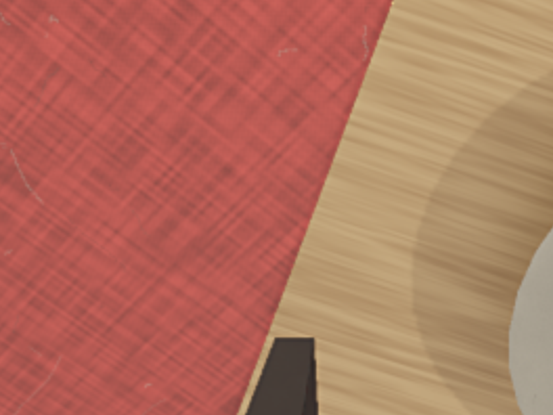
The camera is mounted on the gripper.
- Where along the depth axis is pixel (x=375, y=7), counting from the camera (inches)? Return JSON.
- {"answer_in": 10.7}
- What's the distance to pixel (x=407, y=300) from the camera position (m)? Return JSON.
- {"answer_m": 0.327}
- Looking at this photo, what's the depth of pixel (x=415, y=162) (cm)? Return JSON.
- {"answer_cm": 29.6}
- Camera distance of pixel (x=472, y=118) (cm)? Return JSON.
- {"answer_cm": 28.4}
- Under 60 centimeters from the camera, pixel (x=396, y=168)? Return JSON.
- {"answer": true}
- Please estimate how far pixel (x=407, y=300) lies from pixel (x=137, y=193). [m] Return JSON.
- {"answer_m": 0.104}
